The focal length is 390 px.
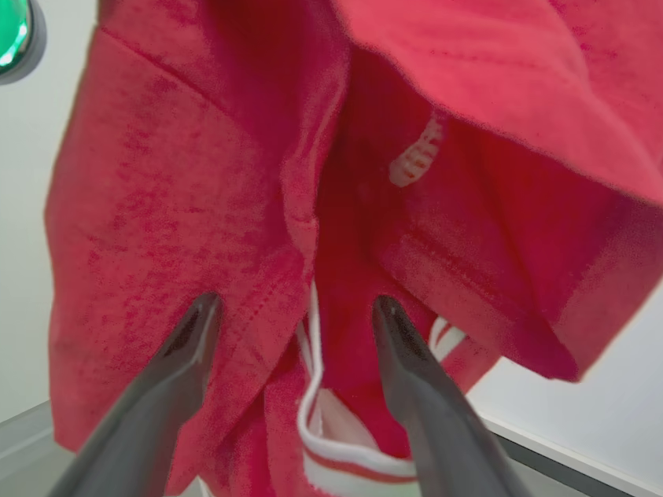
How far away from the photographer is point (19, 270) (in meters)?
0.473

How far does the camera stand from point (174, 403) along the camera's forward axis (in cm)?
7.1

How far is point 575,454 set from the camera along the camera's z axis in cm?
66.9

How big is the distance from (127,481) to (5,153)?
0.554 m

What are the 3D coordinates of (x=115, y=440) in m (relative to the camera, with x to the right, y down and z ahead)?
(-0.036, 0.032, 0.058)

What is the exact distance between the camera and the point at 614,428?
0.624 metres

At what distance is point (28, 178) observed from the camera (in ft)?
1.534

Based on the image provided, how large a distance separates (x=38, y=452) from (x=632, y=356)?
90.0 centimetres

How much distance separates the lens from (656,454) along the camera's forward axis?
1.937 feet

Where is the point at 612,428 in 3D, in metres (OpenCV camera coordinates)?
(0.464, 0.296, 0.626)

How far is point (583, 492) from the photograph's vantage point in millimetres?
622

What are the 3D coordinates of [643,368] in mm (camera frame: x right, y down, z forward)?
(471, 180, 581)

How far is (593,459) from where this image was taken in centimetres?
65.2

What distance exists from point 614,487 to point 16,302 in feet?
3.213

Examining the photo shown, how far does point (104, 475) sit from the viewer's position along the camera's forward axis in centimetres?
5.3

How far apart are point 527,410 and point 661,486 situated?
0.726 feet
